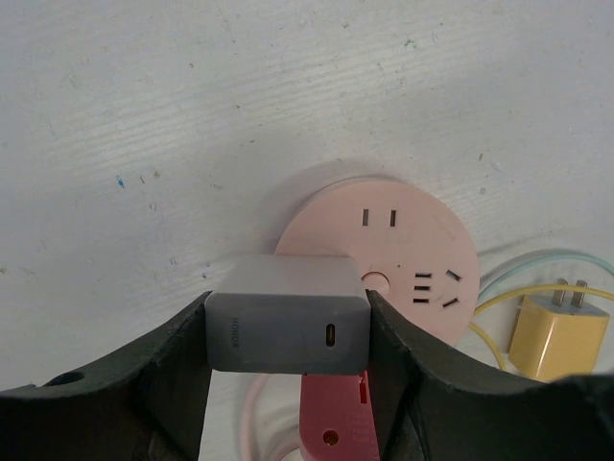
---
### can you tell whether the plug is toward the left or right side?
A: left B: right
B

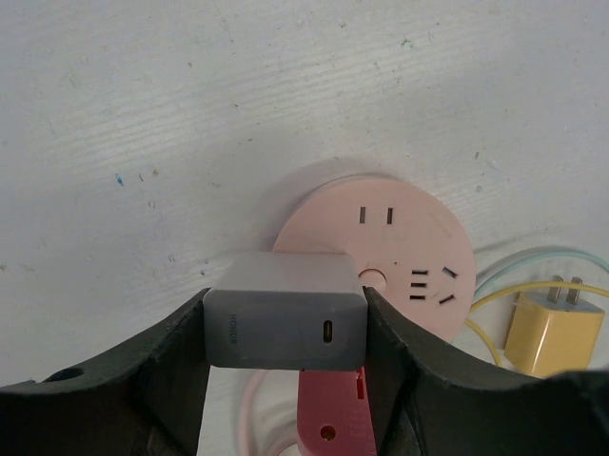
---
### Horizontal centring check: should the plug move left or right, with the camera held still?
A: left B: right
A

